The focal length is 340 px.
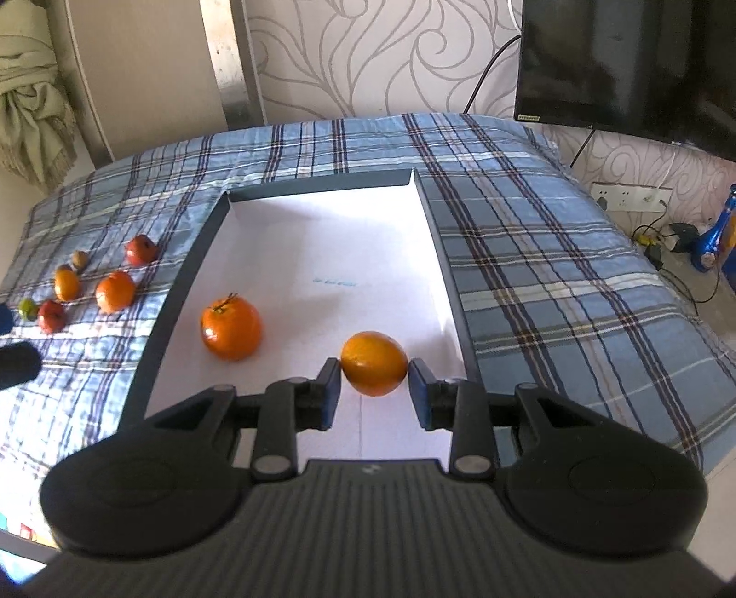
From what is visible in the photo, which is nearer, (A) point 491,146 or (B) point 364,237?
(B) point 364,237

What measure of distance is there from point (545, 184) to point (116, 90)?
718mm

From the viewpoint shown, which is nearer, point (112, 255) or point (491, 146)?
point (112, 255)

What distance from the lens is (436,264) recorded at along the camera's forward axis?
0.722 feet

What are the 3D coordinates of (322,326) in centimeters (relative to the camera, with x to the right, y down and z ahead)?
(-3.2, 2.8, 21.6)

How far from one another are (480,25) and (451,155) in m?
0.326

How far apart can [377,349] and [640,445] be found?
109 mm

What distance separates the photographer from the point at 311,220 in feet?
0.972

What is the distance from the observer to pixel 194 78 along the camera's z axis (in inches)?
17.63

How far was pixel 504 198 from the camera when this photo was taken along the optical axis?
1.033 feet

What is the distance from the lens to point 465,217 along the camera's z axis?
295mm

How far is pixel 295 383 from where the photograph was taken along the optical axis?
93mm

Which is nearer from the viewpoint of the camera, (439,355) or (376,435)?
(376,435)

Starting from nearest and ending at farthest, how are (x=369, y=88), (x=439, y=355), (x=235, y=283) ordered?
(x=439, y=355)
(x=235, y=283)
(x=369, y=88)

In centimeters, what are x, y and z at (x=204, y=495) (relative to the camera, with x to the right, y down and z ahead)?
(-2.7, 3.4, 4.2)

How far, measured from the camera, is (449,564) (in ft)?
0.108

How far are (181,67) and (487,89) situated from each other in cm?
55.7

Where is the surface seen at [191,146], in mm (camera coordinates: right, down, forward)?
(-267, -199, 422)

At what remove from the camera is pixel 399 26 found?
463 mm

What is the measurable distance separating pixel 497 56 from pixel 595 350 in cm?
51.6

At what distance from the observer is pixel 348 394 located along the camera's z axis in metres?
0.180

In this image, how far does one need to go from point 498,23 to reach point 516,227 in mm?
457

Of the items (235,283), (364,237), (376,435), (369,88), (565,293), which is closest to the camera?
(376,435)
